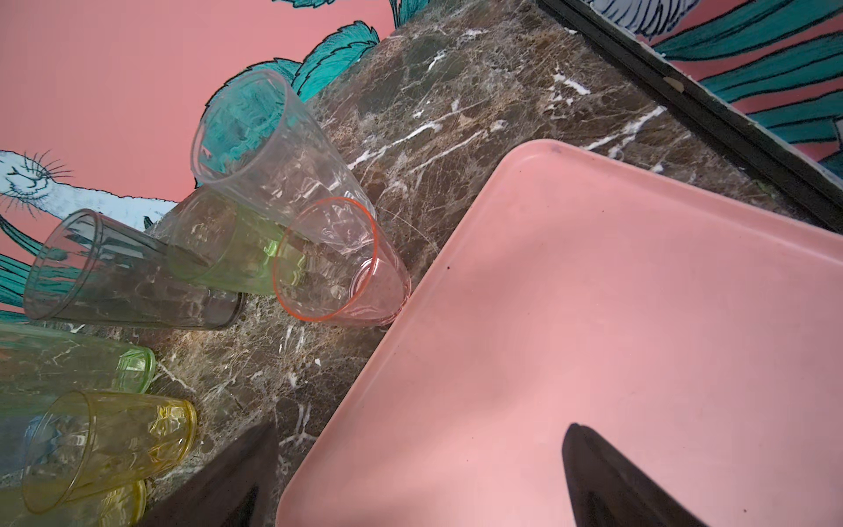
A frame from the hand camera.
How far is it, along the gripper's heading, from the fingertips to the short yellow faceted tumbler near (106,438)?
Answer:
Roughly 0.096 metres
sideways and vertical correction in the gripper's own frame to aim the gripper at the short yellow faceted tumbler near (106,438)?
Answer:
Left: 0.247 metres, down: 0.129 metres
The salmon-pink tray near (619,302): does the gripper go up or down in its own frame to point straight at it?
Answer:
Down
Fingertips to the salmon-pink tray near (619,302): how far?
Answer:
Roughly 0.185 metres
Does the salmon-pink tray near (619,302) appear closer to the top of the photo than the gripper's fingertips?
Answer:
Yes
